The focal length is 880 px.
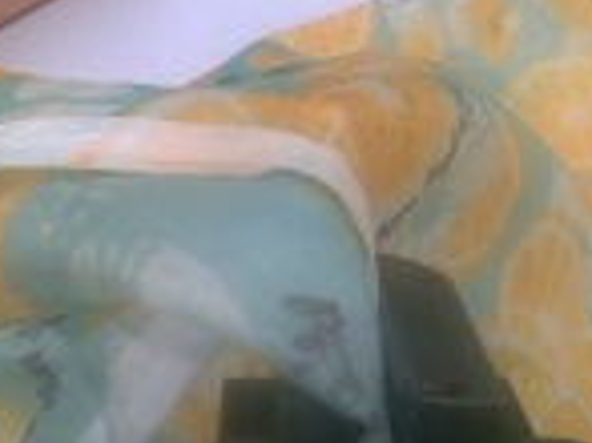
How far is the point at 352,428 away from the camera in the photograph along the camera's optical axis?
83 millimetres

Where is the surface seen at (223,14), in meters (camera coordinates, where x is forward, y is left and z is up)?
(0.361, 0.030, 0.084)

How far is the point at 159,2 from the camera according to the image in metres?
0.368

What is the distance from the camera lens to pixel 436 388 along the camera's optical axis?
79 mm

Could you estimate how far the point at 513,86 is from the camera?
29.7 cm

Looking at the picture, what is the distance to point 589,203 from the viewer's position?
0.263 metres

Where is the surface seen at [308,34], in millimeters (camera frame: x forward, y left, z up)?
(318, -4, 66)

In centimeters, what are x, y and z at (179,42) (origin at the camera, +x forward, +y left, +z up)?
(35.1, 4.6, 7.0)

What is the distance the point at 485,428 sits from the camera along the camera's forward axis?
7.6 centimetres

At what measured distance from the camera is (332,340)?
3.45 inches

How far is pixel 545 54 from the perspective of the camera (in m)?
0.303

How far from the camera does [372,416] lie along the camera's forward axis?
0.083 meters
